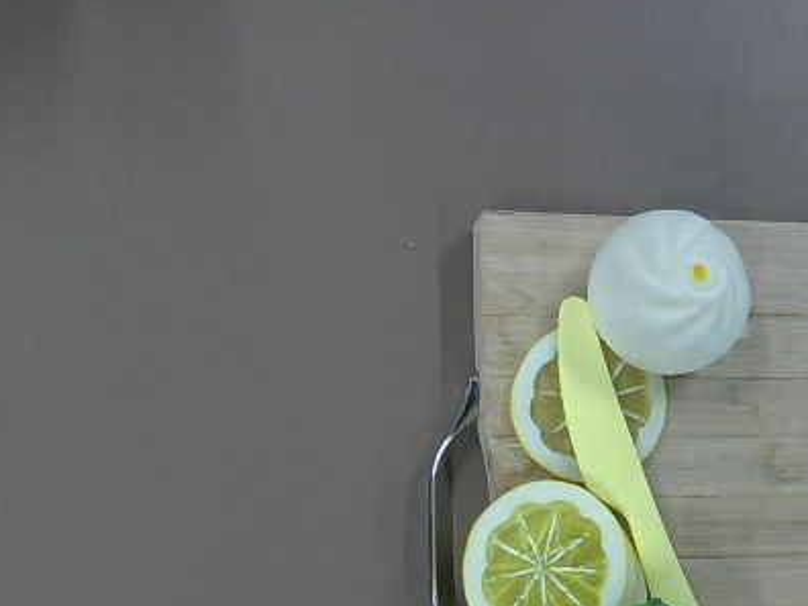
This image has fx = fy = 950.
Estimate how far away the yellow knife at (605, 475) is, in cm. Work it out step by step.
Real span ≈ 2.0 cm
Endpoints: (587, 482), (638, 463)
Span in the image = √((638 − 587)² + (482 − 463)²) = 54 px
Distance from the camera = focal length × real span / span in the image = 950 × 2.0 / 54 = 35.2 cm
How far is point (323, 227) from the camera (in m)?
0.35
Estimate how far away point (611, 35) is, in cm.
38.5
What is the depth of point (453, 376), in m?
0.35
